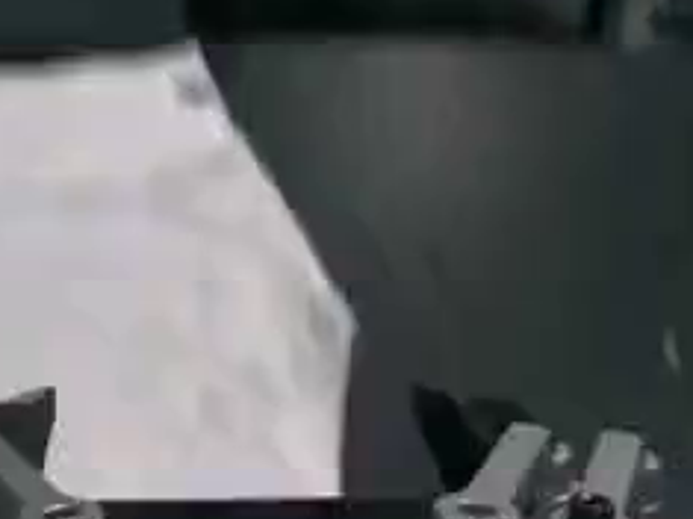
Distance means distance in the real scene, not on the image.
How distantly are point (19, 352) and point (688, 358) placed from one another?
0.291 metres

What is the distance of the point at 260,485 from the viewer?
1.198 ft

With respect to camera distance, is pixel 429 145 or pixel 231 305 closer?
pixel 231 305

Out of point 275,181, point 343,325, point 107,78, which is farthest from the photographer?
point 107,78

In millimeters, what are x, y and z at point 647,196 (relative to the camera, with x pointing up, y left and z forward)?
(36, -161, 555)

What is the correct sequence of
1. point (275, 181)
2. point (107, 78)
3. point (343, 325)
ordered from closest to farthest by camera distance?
point (343, 325) → point (275, 181) → point (107, 78)

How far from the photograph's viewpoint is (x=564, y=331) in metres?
0.455

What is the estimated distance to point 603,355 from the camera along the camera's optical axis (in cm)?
44.4

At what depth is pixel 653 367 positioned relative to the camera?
1.439 feet

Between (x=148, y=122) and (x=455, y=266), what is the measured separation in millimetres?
227

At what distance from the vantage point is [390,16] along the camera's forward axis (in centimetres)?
170.8

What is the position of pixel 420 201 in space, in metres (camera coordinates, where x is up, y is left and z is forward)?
(0.032, -0.038, 0.539)

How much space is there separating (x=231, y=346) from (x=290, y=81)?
0.916 feet

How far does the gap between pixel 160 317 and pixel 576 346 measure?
0.185 metres

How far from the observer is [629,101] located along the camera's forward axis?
0.652 m

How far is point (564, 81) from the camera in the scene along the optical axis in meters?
0.673

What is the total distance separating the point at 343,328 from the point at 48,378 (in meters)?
0.133

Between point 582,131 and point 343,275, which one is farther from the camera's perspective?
point 582,131

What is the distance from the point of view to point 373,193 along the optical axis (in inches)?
21.31

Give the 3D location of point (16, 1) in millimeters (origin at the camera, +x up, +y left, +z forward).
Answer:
(878, 1126, 3098)

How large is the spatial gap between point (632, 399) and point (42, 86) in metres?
0.422

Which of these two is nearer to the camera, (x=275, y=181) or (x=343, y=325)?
(x=343, y=325)

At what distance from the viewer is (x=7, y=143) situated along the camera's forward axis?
1.862 ft
